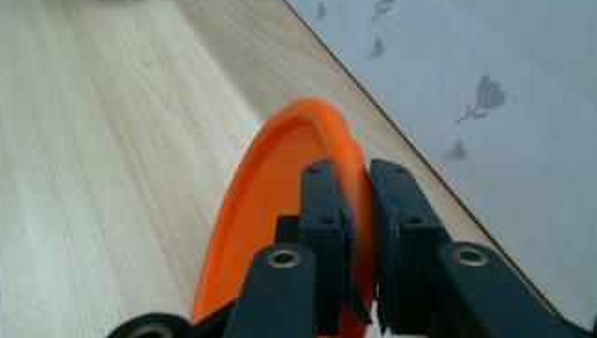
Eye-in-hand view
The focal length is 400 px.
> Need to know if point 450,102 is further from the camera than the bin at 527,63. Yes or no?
Yes.
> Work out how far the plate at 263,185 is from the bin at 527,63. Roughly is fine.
Looks like 14 centimeters.
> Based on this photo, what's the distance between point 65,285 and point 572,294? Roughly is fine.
They're about 27 centimeters apart.
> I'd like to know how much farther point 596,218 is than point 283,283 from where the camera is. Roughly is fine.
11 centimeters, approximately.
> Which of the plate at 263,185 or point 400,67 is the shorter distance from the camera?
Should be the plate at 263,185.
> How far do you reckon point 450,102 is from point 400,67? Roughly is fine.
They're about 5 centimeters apart.
